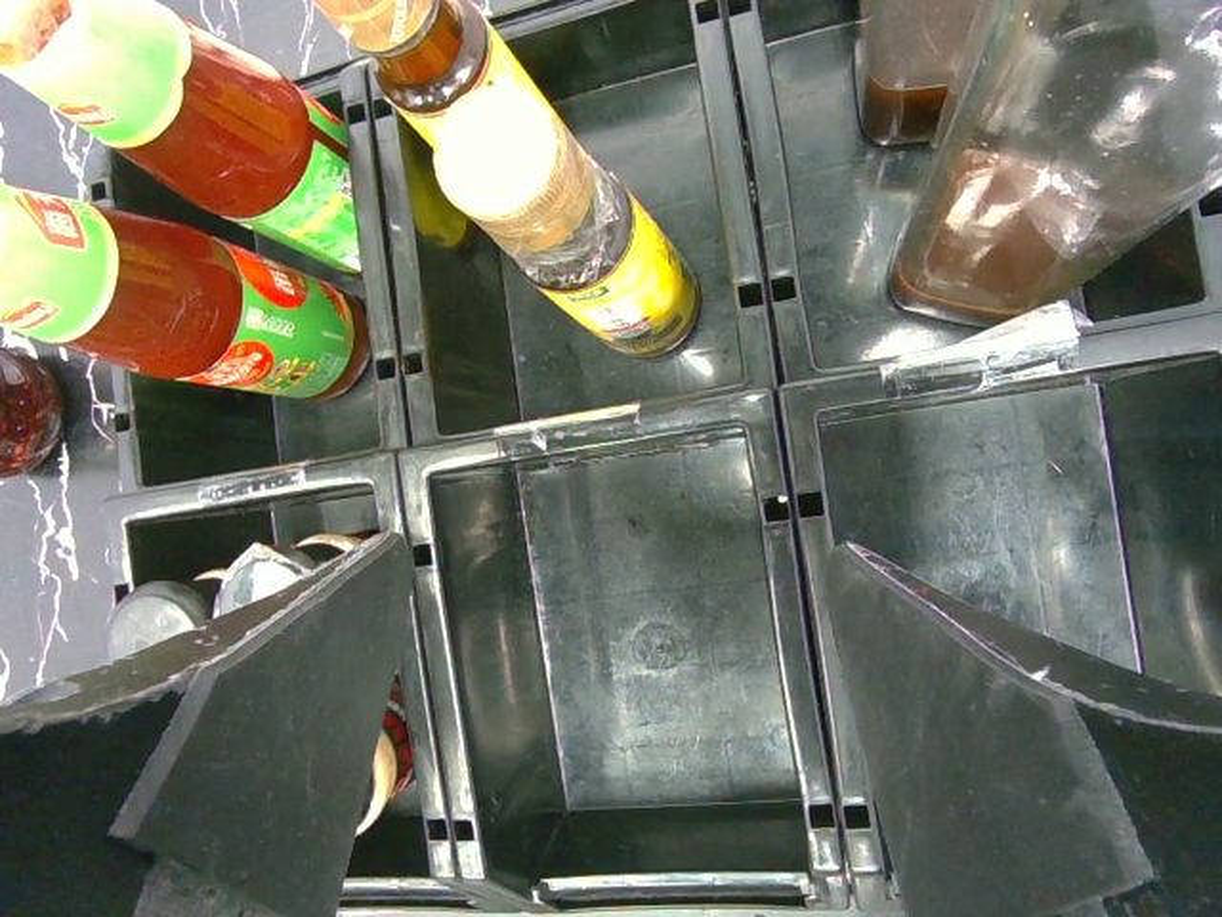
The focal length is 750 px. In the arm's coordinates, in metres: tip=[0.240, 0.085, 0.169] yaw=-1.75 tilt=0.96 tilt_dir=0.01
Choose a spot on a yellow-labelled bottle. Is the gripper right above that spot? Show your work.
Yellow-labelled bottle: pixel (564, 201)
Spot straight below the gripper: (716, 540)
Offset right in the image: about -0.012 m
Offset up in the image: about 0.080 m
Image right, in the arm's axes = (cos(yaw), sin(yaw)) = (cos(-1.75), sin(-1.75)) = (-0.178, -0.984)
Image up, in the arm's axes = (-sin(yaw), cos(yaw)) = (0.984, -0.178)
Move = offset right * image right + offset up * image up = -0.012 * (-0.178, -0.984) + 0.080 * (0.984, -0.178) = (0.081, -0.002) m
Target = tip + move = (0.240, 0.085) + (0.081, -0.002) = (0.321, 0.083) m
Length of the move = sqrt(0.081^2 + (-0.002)^2) = 0.081 m
Lined up (within 0.02 m)? 0.081 >= 0.02, so no
